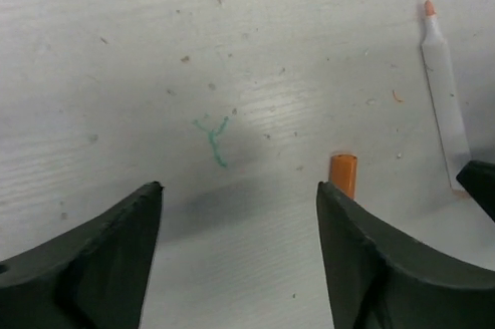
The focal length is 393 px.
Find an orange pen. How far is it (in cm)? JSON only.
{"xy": [443, 104], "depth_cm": 20.9}
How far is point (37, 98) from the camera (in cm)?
15.4
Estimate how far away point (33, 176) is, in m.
0.159
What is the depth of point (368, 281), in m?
0.087
